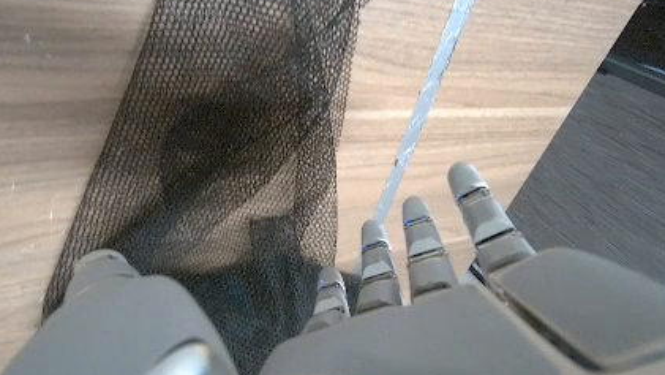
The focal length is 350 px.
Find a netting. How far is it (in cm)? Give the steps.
Position in the image: (209, 201)
Edges: (128, 90), (335, 165)
Span in pixels = sqrt((335 - 128)^2 + (165 - 90)^2) = 220 px
Actual span ≈ 16.5 cm
Distance from the camera = focal length * actual span / span in pixels = 350 * 16.5 / 220 = 26.2 cm
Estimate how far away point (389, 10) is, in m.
0.245
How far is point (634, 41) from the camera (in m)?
1.192
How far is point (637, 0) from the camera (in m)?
0.334
